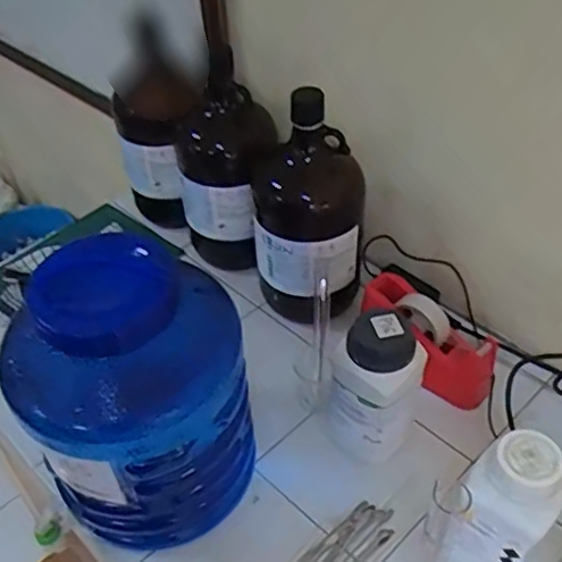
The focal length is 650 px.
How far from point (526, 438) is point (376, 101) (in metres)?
0.561

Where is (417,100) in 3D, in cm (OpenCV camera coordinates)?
(19.4, -25.6, 94.3)

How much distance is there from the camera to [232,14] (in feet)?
3.271

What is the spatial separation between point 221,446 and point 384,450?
0.229 metres

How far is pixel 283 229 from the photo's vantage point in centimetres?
88.7

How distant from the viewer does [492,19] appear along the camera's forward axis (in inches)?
34.13

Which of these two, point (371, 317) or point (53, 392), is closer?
point (53, 392)

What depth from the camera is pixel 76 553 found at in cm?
129.3

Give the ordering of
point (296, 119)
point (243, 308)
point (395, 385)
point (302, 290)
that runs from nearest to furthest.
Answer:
point (395, 385), point (296, 119), point (302, 290), point (243, 308)

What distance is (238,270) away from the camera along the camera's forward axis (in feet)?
3.580

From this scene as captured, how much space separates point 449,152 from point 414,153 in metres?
0.053

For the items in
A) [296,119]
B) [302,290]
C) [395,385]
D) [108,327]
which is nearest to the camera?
[108,327]

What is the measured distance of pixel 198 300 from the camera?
64.4 cm

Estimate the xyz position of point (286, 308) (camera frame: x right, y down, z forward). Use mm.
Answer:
(9, 42, 999)

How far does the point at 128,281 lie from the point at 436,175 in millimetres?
536

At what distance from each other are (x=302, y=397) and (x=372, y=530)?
0.200m

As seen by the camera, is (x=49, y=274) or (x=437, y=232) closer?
(x=49, y=274)

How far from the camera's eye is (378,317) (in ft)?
2.308

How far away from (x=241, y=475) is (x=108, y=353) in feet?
0.840

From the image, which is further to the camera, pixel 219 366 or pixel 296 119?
pixel 296 119

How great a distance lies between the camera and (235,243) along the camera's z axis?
104.8 cm

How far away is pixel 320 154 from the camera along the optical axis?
0.840 metres

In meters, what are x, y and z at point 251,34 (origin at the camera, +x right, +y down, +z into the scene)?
(-0.044, -0.366, 0.999)
